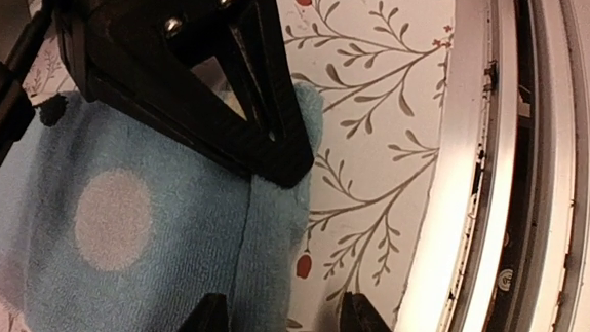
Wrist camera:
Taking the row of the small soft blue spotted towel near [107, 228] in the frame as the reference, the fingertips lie below it.
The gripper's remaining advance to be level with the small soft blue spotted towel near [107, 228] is 0.043 metres.
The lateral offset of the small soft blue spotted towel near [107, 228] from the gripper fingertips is 0.078 metres left.
